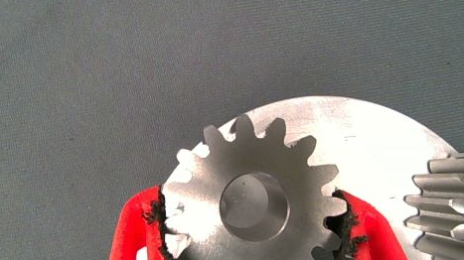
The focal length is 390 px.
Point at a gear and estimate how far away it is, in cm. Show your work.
Location: (265, 178)
Opposite edges: (169, 217), (342, 201)
Span in pixels = √((342 - 169)² + (217 - 201)²) = 174 px
Real span ≈ 3.9 cm
Distance = focal length × real span / span in pixels = 390 × 3.9 / 174 = 8.7 cm
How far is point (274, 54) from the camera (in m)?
0.151
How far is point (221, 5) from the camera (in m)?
0.153
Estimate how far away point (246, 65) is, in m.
0.150
